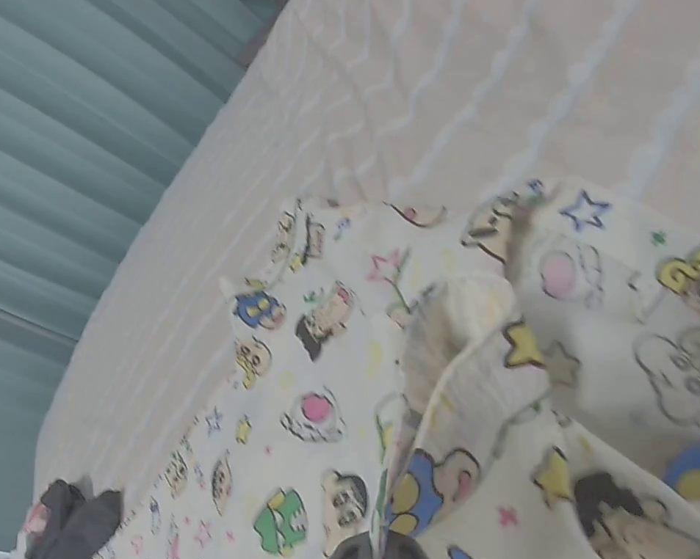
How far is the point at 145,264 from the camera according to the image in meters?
0.86

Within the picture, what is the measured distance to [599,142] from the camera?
0.20 meters

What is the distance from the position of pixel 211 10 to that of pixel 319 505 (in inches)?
66.48

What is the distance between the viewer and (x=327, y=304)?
0.921 ft

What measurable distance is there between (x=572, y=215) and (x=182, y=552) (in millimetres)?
404

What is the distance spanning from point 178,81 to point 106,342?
40.45 inches

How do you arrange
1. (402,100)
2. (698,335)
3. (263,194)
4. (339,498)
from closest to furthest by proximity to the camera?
1. (698,335)
2. (339,498)
3. (402,100)
4. (263,194)

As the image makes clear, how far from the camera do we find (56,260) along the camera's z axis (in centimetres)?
130.4

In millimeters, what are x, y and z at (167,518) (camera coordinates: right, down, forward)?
(-187, 232, 312)

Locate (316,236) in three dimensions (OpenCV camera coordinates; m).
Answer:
(-0.025, -0.032, 0.287)

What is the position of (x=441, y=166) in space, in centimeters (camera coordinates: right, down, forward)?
(6.9, -8.8, 28.8)

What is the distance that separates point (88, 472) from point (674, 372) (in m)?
0.83

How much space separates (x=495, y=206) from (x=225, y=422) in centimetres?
27.7

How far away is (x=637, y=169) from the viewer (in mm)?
178

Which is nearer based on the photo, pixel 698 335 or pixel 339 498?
pixel 698 335

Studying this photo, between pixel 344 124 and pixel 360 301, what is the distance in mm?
268

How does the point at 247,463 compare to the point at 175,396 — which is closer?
the point at 247,463

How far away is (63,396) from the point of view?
1036 mm

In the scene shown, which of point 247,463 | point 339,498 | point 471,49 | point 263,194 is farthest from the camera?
point 263,194

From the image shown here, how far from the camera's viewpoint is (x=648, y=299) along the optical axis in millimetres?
145

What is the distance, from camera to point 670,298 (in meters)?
0.14

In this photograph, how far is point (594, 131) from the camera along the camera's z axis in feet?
0.68

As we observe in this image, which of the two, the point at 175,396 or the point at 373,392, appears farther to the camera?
the point at 175,396
